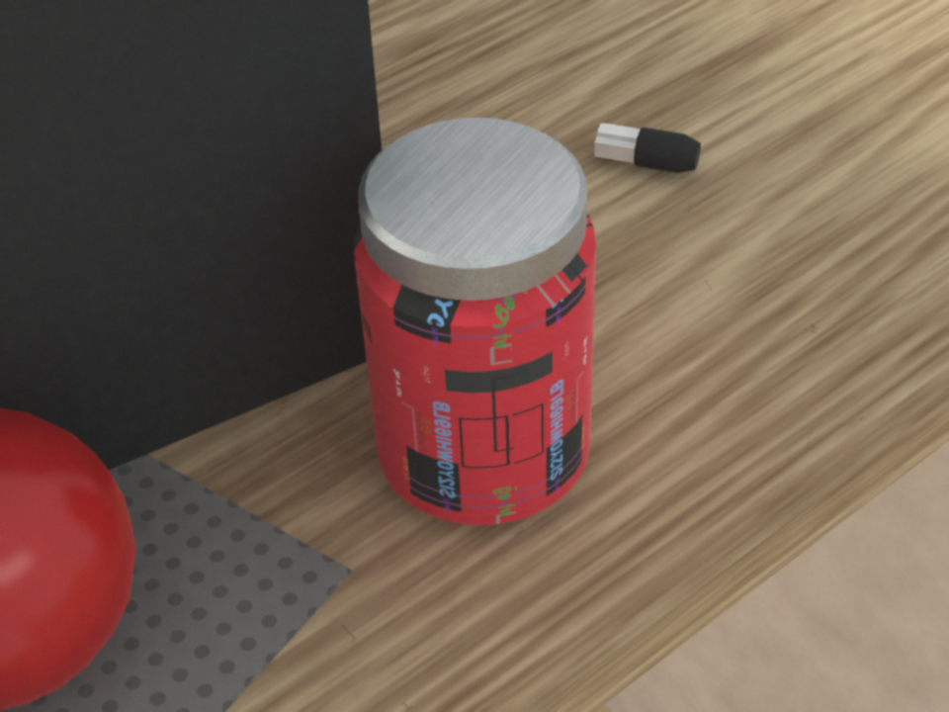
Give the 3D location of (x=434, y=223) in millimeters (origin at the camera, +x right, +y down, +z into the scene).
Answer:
(-10, -34, 421)

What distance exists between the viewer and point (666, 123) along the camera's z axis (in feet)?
2.029

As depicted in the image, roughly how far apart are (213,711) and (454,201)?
153 mm

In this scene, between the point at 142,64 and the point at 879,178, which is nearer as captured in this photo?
the point at 142,64

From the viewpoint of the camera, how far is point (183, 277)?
47.2cm

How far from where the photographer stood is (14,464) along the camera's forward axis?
415 mm

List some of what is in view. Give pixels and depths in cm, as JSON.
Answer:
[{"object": "jar", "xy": [477, 317], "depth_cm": 42.3}]

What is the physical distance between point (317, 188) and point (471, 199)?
2.64 inches

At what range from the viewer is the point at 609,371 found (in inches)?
20.92

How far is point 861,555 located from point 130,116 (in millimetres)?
756

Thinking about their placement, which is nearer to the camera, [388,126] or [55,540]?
[55,540]

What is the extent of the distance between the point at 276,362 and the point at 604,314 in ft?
0.367

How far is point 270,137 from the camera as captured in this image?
1.494 ft

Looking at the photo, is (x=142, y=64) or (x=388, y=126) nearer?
(x=142, y=64)

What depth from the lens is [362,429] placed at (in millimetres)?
517

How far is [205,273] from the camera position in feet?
1.559

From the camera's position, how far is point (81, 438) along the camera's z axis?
19.38 inches

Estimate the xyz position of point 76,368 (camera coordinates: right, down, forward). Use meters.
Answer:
(-0.114, 0.004, 0.473)
